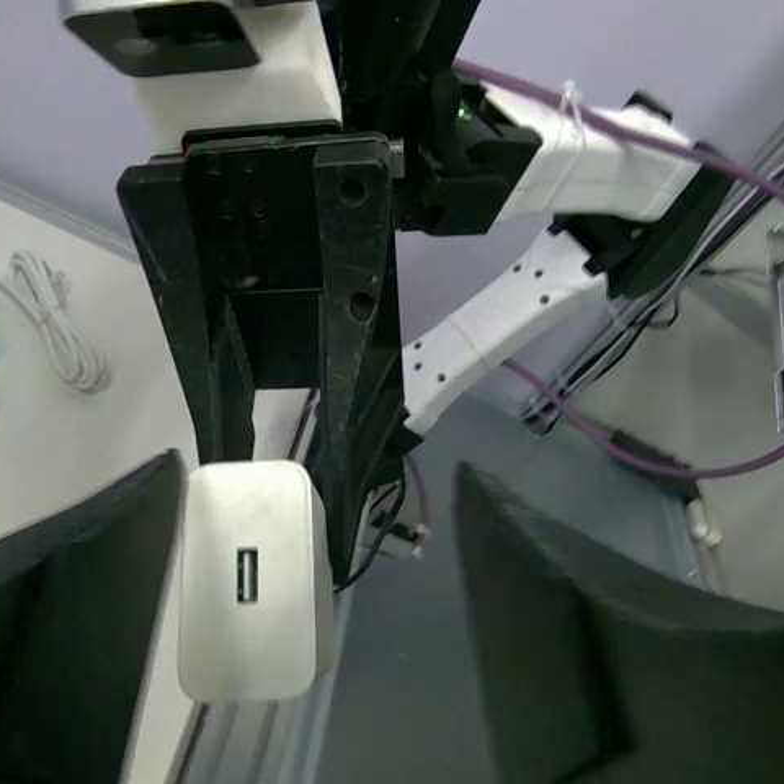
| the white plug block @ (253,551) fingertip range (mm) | 23 |
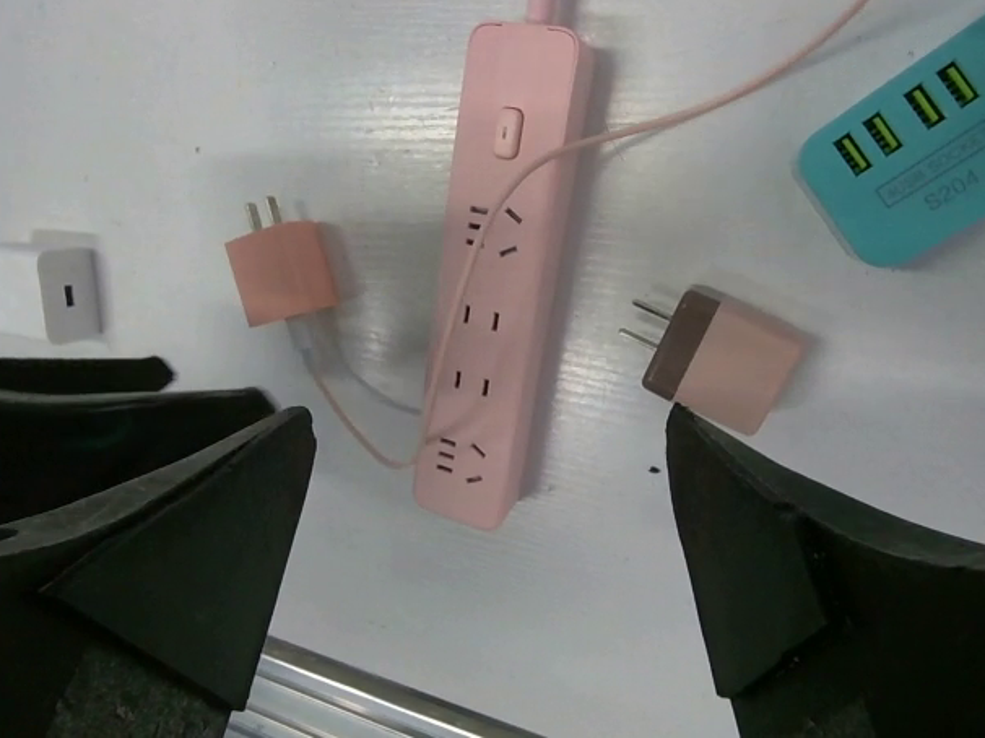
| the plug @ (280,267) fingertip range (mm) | 179 |
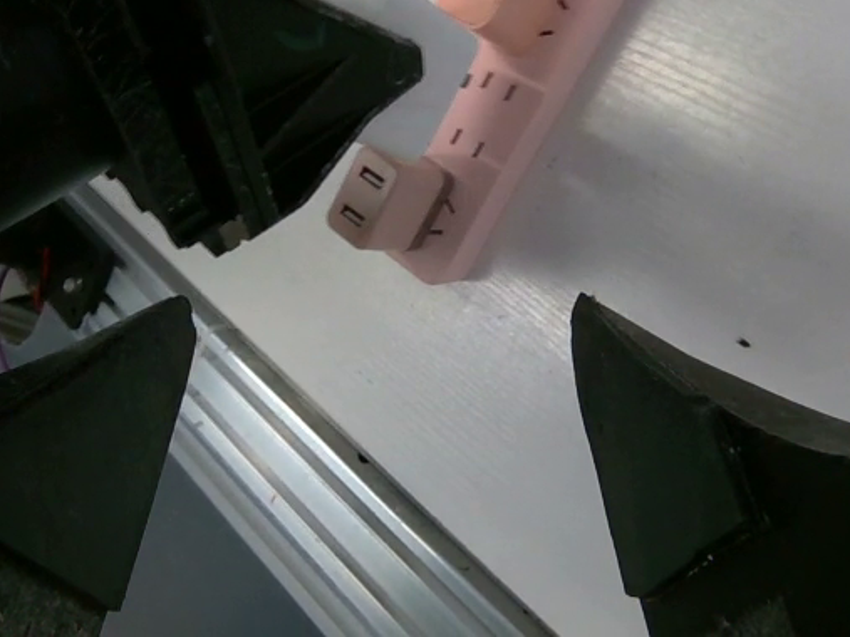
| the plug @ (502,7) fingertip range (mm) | 146 |
